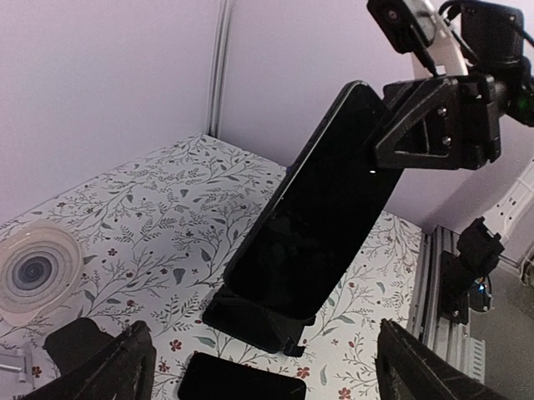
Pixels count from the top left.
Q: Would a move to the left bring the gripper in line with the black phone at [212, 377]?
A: yes
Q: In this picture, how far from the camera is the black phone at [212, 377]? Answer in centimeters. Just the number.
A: 29
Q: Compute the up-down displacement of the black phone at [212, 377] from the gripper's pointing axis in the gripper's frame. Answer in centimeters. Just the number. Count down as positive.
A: 23
